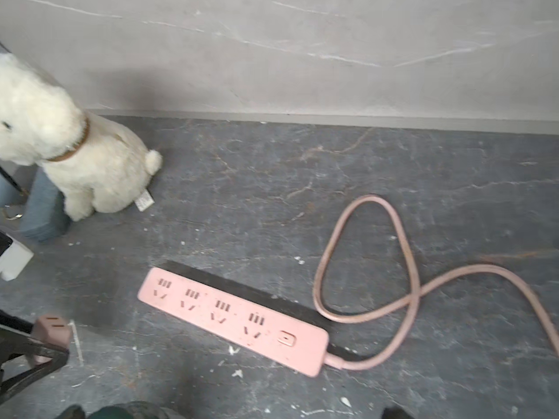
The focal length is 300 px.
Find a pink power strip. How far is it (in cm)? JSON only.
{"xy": [291, 341], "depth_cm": 29.6}
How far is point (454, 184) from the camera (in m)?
0.35
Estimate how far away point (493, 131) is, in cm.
37.5
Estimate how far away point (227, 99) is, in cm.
50.7
